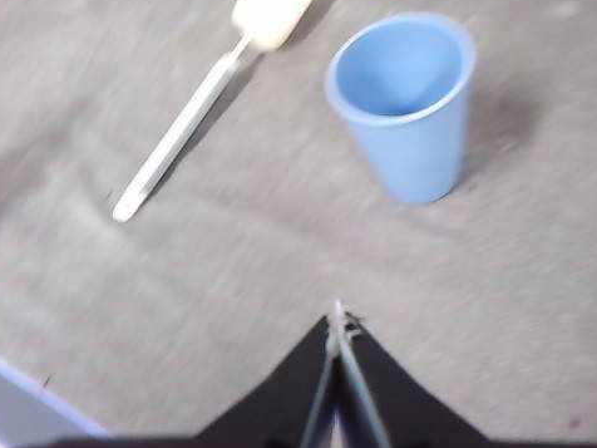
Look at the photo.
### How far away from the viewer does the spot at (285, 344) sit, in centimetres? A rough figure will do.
37 cm.

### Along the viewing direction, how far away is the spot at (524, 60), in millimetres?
430 mm.

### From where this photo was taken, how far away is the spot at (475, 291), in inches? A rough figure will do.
14 in.

